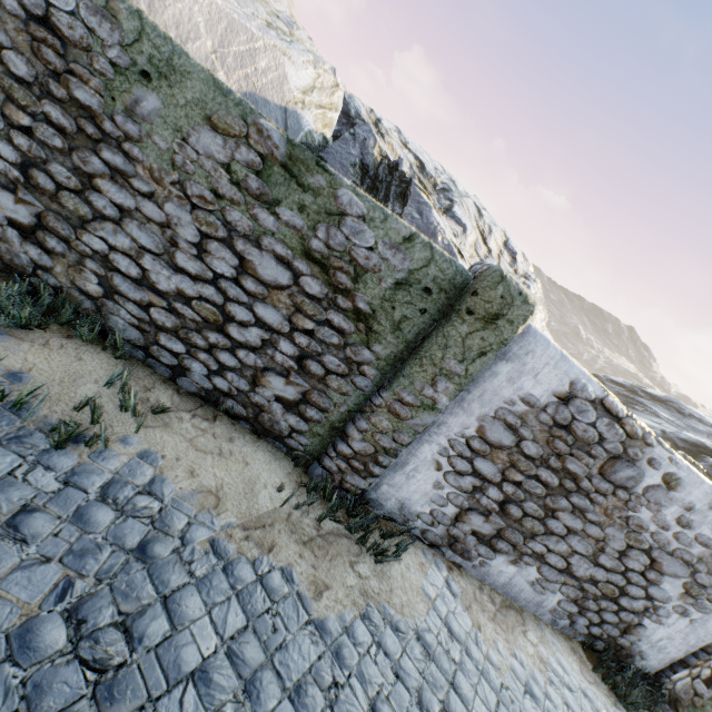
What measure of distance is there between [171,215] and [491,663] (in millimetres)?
5849

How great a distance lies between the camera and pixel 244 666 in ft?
8.10

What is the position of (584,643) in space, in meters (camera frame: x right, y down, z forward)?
(3.37, 4.24, 5.25)

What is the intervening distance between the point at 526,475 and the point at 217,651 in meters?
3.65

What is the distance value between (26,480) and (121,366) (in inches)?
62.8

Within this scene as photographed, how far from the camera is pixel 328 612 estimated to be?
3180 millimetres

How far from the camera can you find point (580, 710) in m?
4.23

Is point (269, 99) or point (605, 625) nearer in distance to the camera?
point (605, 625)

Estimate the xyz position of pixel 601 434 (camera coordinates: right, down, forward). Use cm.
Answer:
(285, 91, 413)

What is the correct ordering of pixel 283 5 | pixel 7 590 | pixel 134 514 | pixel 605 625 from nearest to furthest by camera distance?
1. pixel 7 590
2. pixel 134 514
3. pixel 605 625
4. pixel 283 5

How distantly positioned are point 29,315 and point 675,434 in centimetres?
2057

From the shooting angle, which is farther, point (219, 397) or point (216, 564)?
point (219, 397)

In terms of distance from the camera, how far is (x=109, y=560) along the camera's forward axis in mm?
2467

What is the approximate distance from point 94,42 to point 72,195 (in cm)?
133

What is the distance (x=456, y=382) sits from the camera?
12.6 feet

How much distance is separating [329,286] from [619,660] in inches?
277

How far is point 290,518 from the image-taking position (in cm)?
373

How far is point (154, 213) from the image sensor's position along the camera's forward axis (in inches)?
140

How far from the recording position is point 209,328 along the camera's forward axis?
3957mm

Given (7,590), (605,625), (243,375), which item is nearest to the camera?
(7,590)

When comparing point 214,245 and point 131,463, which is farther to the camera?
point 214,245

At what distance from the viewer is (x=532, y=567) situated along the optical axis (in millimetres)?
4863

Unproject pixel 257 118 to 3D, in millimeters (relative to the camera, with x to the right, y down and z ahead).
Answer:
(-901, -2174, 3258)
